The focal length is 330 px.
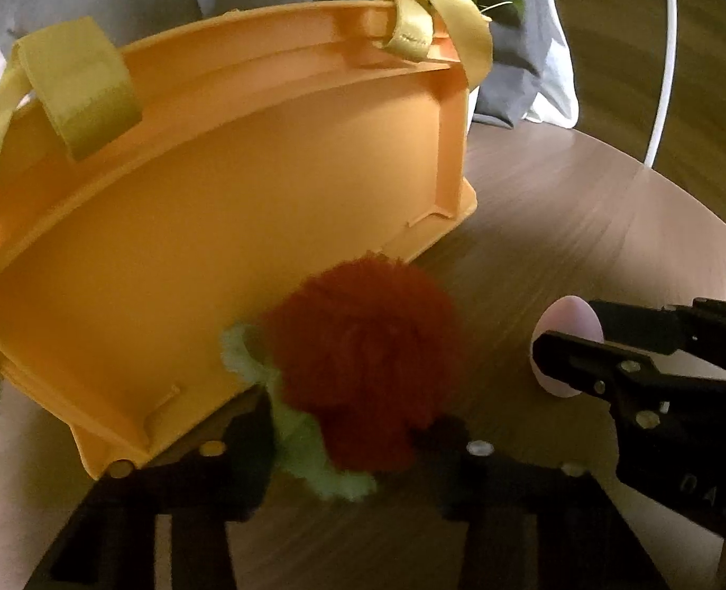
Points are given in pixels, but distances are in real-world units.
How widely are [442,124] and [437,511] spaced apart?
18.2 cm

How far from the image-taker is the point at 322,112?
99 millimetres

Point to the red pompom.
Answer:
(366,347)

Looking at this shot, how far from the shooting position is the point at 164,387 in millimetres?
114

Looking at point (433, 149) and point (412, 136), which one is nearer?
point (412, 136)

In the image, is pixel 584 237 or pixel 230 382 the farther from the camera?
pixel 584 237

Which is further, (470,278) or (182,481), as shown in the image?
(470,278)

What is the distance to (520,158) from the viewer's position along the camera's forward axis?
11.88 inches

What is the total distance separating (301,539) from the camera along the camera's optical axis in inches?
3.75

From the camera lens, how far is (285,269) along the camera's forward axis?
0.133 metres

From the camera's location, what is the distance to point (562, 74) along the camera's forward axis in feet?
1.126

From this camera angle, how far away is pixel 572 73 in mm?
334

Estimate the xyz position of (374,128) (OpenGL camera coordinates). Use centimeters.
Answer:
(0.5, 6.9, -12.3)

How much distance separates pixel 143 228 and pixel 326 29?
0.083 m

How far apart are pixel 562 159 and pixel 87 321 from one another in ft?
1.426

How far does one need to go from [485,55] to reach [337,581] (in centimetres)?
22.4

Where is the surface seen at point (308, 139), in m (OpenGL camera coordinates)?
(-0.018, 0.054, -0.103)

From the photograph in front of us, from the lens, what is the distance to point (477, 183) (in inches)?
10.27
